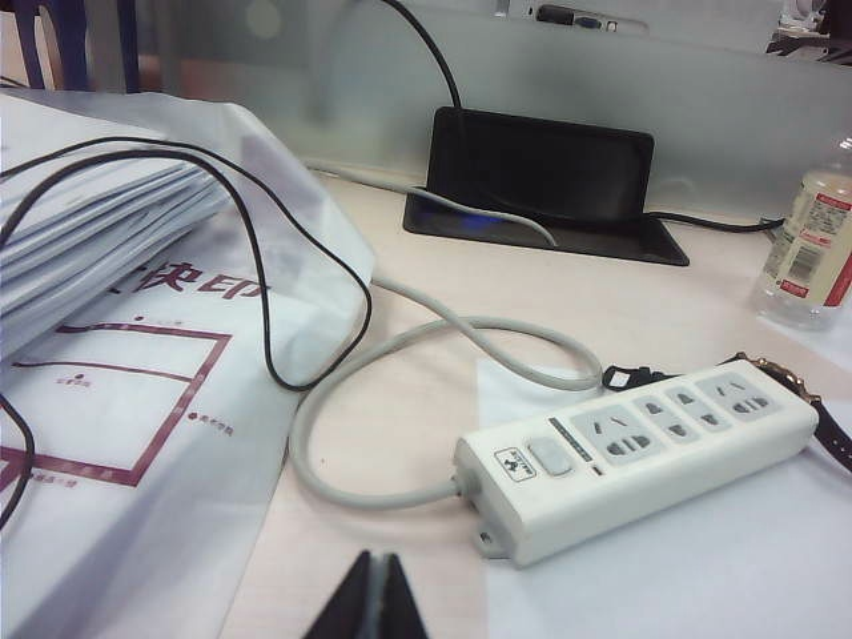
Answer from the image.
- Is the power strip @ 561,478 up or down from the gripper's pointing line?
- down
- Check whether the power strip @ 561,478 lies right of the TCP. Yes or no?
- yes
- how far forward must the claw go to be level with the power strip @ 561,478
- 13.2 cm
